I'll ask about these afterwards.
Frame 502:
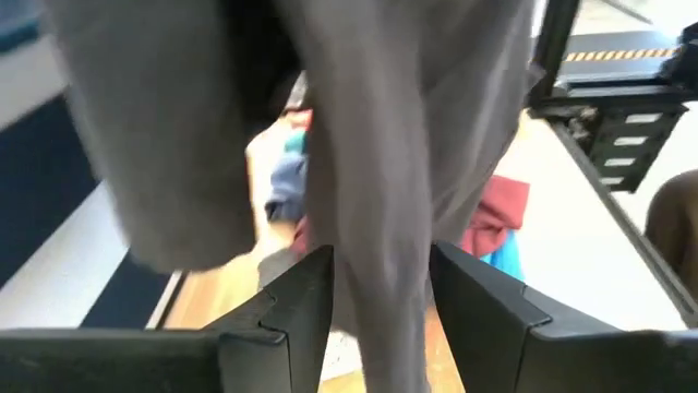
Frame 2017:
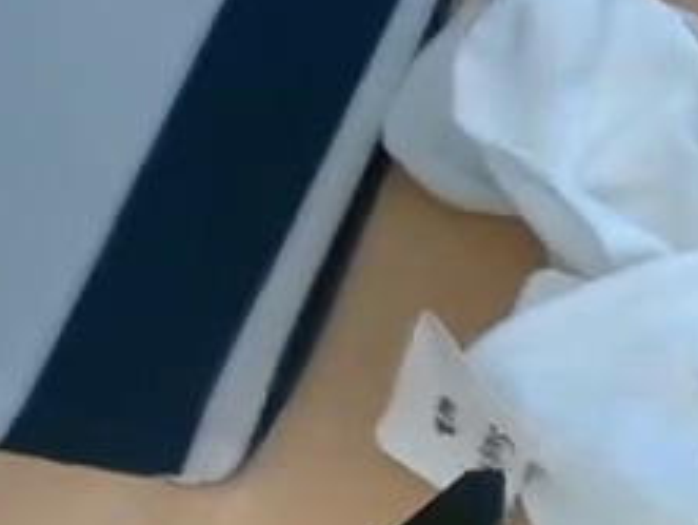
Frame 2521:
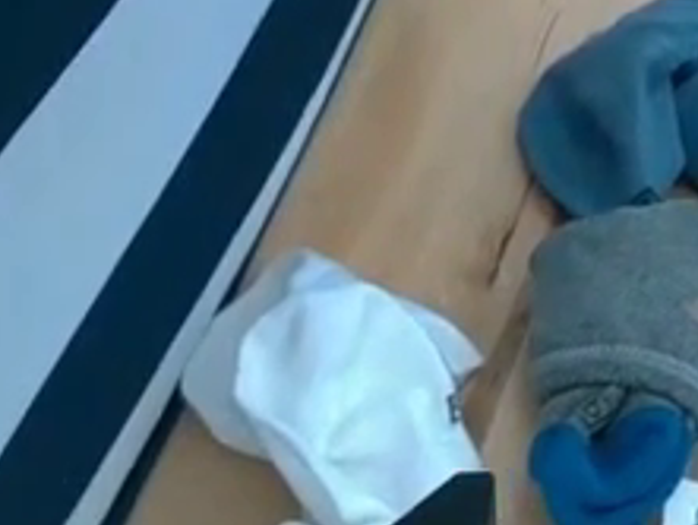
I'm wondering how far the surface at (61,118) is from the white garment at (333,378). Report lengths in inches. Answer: 4.6 in
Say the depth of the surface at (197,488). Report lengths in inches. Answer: 12.9 in
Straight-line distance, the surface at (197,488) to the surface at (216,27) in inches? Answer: 5.6 in
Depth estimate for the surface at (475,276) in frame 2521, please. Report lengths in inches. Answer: 14.3 in
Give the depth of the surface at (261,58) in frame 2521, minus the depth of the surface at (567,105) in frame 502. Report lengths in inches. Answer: -10.3 in
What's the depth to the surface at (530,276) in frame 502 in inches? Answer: 13.6 in
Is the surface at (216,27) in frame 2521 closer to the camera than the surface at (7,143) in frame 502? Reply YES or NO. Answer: NO
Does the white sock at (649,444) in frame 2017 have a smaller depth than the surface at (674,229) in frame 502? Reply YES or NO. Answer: YES
